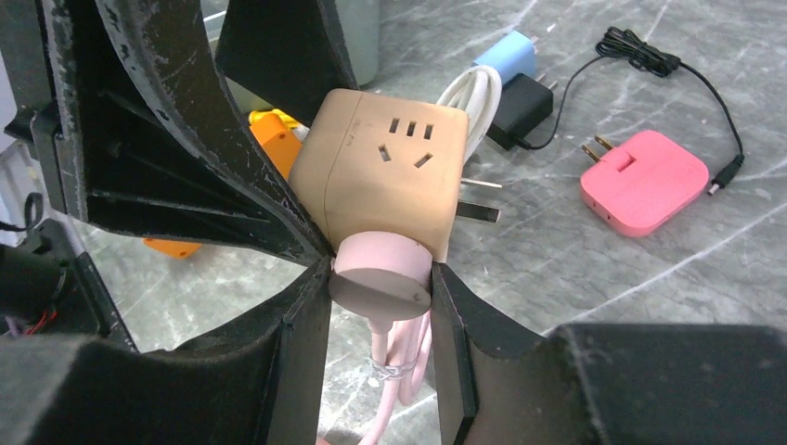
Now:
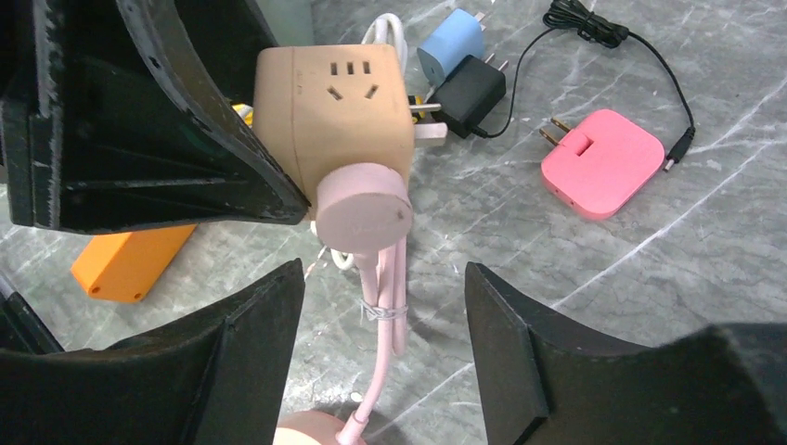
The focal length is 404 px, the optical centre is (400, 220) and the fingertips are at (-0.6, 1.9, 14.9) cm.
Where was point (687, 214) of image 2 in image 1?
[730, 239]
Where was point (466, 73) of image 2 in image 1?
[516, 89]
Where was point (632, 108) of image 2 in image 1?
[679, 134]
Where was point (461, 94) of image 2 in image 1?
[509, 106]
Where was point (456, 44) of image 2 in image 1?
[508, 62]
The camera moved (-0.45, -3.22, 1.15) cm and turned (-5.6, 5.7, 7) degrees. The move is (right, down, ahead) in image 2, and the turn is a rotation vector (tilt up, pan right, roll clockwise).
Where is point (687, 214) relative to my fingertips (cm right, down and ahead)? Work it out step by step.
Match in image 1: (730, 239)
Lens distortion: small
Without the rotation = (730, 239) rotated by (5.6, -5.7, -7) degrees = (667, 164)
Disparity in y = 164 - 214 = -50 px
Pixels from centre = 164 - 220 = -56 px
Depth = (focal length * move down - pixels from centre * move ahead) / disparity = (404 * (-3.22) - (-56) * 1.15) / (-50) = (-1300.88 - (-64.4)) / (-50) = -1236.48 / (-50) = 24.7 cm
Right of the camera ~ 17.7 cm
Down from the camera ~ -0.4 cm
Offset = (right, down, depth) - fingertips = (17.7, -0.4, 24.7) - (-0.6, 1.9, 14.9) = (18.3, -2.3, 9.8) cm
Would closing now pinch that exact spot? no
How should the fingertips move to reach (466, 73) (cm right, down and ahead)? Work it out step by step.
Match in image 1: (516, 89)
Lens distortion: small
Without the rotation = (516, 89) rotated by (5.6, -5.7, -7) degrees = (458, 36)
Disparity in y = 36 - 73 = -37 px
Pixels from centre = 36 - 220 = -184 px
Depth = (focal length * move down - pixels from centre * move ahead) / disparity = (404 * (-3.22) - (-184) * 1.15) / (-37) = (-1300.88 - (-211.6)) / (-37) = -1089.28 / (-37) = 29.4 cm
Right of the camera = (x - centre x) * depth / focal length = (466 - 400) * 29.4 / 404 = 4.8 cm
Down from the camera = (y - centre y) * depth / focal length = (73 - 220) * 29.4 / 404 = -10.7 cm
Offset = (right, down, depth) - fingertips = (4.8, -10.7, 29.4) - (-0.6, 1.9, 14.9) = (5.4, -12.6, 14.5) cm
Would closing now pinch that exact spot? no
